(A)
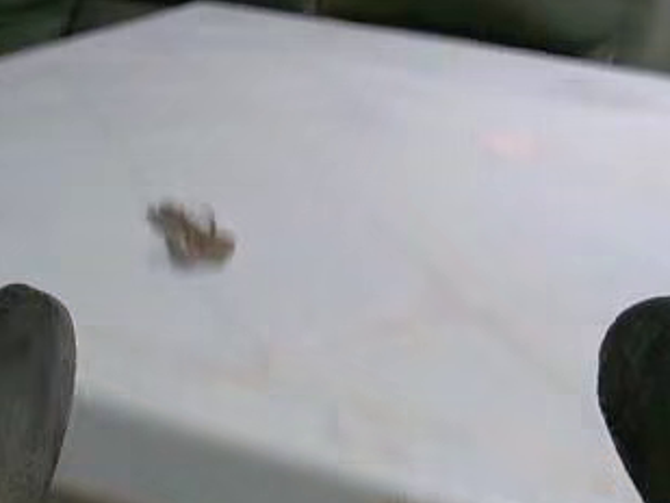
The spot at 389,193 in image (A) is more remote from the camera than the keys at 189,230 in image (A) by 9.4 centimeters.
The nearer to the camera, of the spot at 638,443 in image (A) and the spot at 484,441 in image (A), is the spot at 638,443 in image (A).
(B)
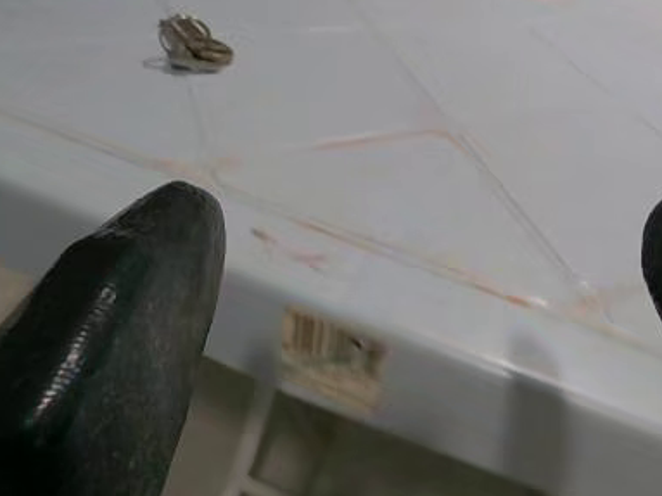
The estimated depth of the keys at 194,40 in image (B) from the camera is 31.7 centimeters.
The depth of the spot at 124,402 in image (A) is 27.8 centimeters.
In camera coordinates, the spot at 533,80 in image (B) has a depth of 35.1 centimeters.
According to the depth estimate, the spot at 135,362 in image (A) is 29.5 centimeters from the camera.
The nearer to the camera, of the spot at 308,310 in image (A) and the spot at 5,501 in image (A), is the spot at 5,501 in image (A).
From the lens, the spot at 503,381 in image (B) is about 18.8 centimeters away.
